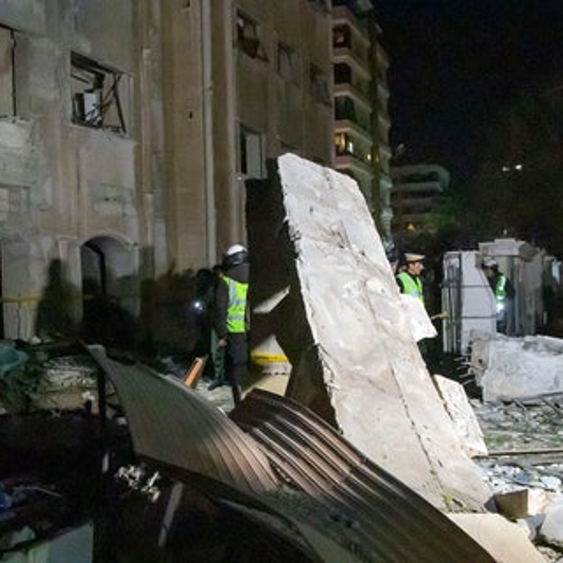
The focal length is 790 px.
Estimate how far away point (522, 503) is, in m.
5.160
